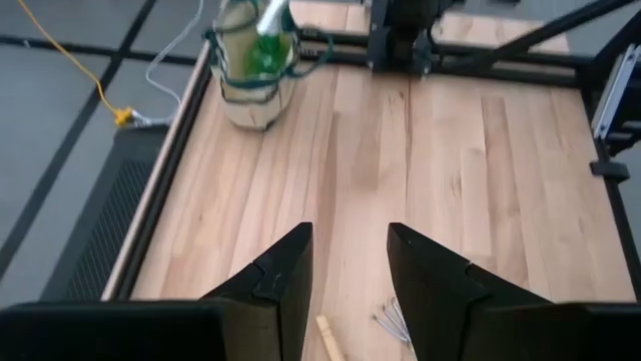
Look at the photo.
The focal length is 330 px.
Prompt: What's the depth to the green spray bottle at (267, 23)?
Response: roughly 497 millimetres

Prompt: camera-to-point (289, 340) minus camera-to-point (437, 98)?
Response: roughly -546 millimetres

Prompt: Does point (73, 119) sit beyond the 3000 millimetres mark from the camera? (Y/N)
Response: N

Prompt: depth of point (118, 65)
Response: roughly 1781 millimetres

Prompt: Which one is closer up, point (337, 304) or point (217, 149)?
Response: point (337, 304)

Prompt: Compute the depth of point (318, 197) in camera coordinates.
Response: roughly 531 millimetres

